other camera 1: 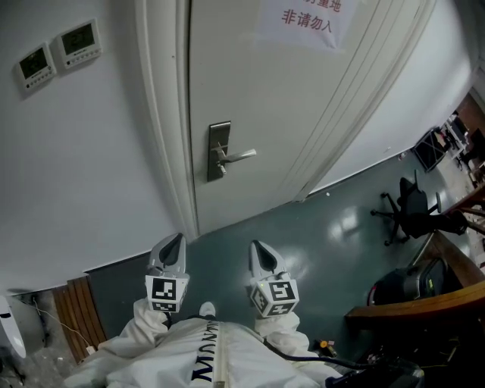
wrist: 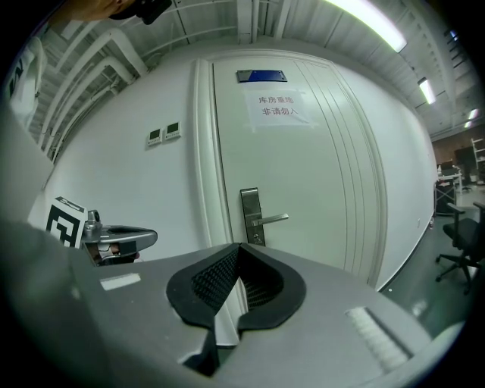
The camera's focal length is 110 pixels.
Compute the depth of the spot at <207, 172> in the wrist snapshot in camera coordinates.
17.4 in
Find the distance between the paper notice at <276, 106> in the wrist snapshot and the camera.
18.4 in
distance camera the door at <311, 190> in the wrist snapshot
17.7 in
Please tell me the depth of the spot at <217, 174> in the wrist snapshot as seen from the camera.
17.9 in
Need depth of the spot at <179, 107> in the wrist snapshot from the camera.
18.6 in
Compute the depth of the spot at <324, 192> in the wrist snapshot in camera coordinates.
17.7 in
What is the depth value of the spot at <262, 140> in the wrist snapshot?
18.1 in
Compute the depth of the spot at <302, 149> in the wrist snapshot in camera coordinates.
18.0 in
